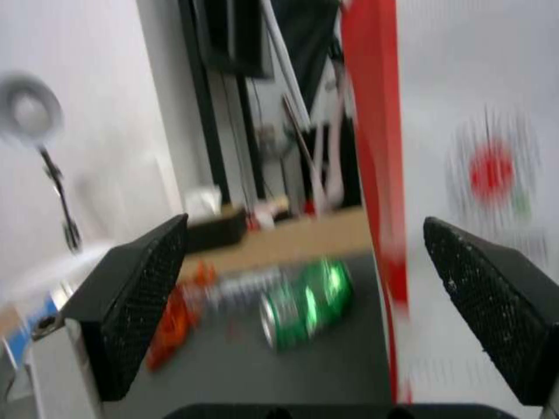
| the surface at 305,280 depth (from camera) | 17 in. |
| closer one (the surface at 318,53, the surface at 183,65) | The surface at 183,65. |
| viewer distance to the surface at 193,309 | 21 in. |
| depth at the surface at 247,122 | 57 in. |
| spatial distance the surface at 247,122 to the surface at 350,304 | 44 in. |
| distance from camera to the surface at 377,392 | 12 in. |
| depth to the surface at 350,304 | 18 in. |
